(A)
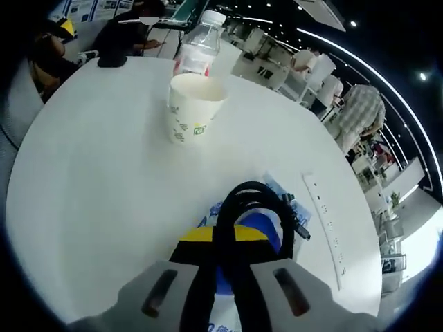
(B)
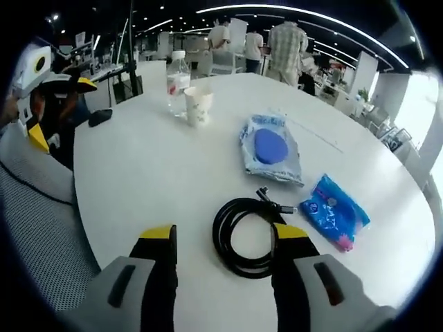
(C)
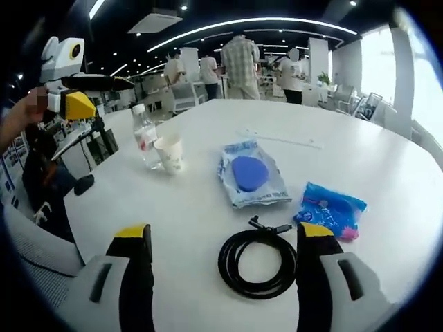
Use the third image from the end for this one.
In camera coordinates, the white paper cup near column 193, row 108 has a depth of 14.0 centimetres.
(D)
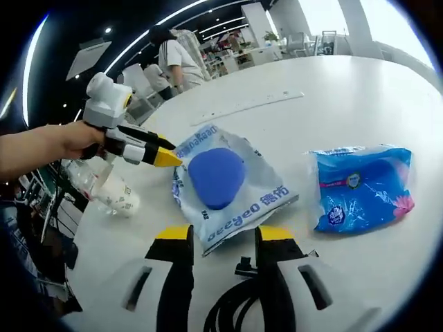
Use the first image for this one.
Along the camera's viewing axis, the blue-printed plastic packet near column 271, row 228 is 16.0 centimetres out.
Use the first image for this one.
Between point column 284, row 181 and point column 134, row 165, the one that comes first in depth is point column 134, row 165.
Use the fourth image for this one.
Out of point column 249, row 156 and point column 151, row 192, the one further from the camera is point column 151, row 192.
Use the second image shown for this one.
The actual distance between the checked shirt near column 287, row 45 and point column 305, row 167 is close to 183.8 centimetres.
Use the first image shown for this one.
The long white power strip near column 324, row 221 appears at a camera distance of 22.8 centimetres.
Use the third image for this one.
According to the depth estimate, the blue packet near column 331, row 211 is 18.9 centimetres from the camera.
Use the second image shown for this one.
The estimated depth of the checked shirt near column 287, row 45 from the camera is 122.1 centimetres.
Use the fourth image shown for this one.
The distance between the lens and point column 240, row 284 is 8.9 centimetres.
